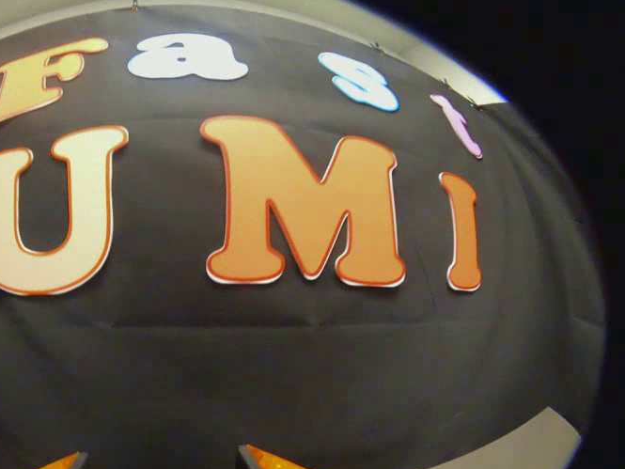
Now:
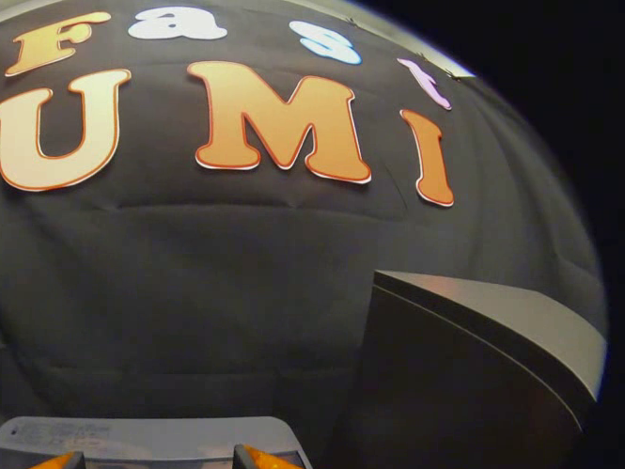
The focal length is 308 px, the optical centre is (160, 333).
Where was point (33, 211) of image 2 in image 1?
[17, 317]
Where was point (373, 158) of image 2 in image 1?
[409, 249]
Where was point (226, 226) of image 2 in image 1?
[236, 350]
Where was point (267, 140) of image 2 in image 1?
[294, 239]
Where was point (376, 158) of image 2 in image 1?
[411, 248]
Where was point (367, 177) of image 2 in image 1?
[400, 277]
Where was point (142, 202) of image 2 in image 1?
[140, 319]
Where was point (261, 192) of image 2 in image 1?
[281, 309]
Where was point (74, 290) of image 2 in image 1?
[66, 406]
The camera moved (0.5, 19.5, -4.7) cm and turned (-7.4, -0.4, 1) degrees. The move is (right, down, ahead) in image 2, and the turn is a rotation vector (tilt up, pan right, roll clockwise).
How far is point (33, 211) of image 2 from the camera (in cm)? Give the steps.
Match in image 1: (17, 317)
Lens distortion: too large to triangulate
Estimated depth ≈ 56.7 cm
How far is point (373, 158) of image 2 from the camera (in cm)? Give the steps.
Match in image 1: (409, 249)
Lens distortion: too large to triangulate
Estimated depth ≈ 43.3 cm
